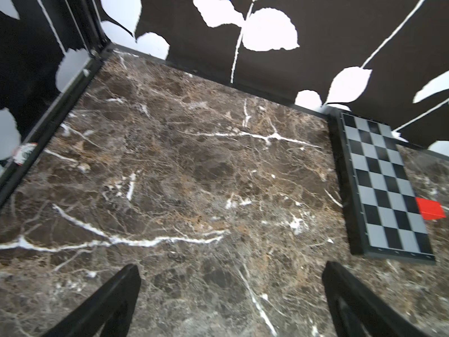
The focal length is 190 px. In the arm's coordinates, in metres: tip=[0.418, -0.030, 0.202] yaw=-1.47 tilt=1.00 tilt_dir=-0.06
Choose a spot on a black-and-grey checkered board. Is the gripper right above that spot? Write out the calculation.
Black-and-grey checkered board: at (393, 219)
Where the gripper would land: (196, 274)
Offset right in the picture ≈ 0.330 m
Offset up in the picture ≈ 0.078 m
Picture right, in the arm's axes = (cos(yaw), sin(yaw)) = (cos(-1.47), sin(-1.47)) = (0.101, -0.995)
Picture up, in the arm's axes = (-sin(yaw), cos(yaw)) = (0.995, 0.101)
Move = offset right × picture right + offset up × picture up = 0.330 × (0.101, -0.995) + 0.078 × (0.995, 0.101) = (0.111, -0.320) m
Goal = tip + move = (0.418, -0.030) + (0.111, -0.320) = (0.529, -0.350) m
Length of the move = √(0.111² + (-0.320)²) = 0.339 m
Lined up (within 0.02 m)? 0.339 ≥ 0.02, so no
